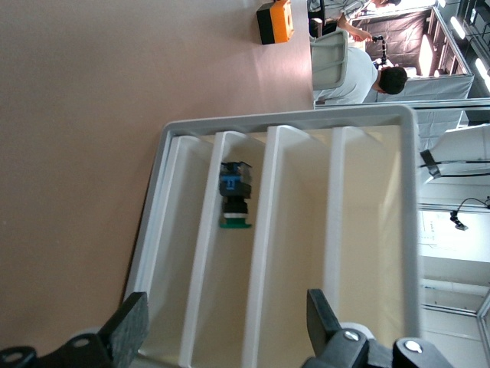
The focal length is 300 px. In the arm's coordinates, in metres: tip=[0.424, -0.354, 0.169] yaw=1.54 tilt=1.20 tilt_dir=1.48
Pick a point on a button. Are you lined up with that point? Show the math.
Button: at (233, 196)
Where the gripper would land if lowered vertically: (21, 259)
Offset right in the image ~ 0.174 m
Offset up in the image ~ 0.024 m
Image right, in the arm's axes = (cos(yaw), sin(yaw)) = (cos(1.54), sin(1.54)) = (0.031, 1.000)
Image up, in the arm's axes = (-sin(yaw), cos(yaw)) = (-1.000, 0.031)
Move = offset right * image right + offset up * image up = 0.174 * (0.031, 1.000) + 0.024 * (-1.000, 0.031) = (-0.019, 0.175) m
Goal = tip + move = (0.424, -0.354) + (-0.019, 0.175) = (0.405, -0.179) m
Distance to move = sqrt((-0.019)**2 + 0.175**2) = 0.176 m
Lined up (within 0.02 m)? 0.176 >= 0.02, so no
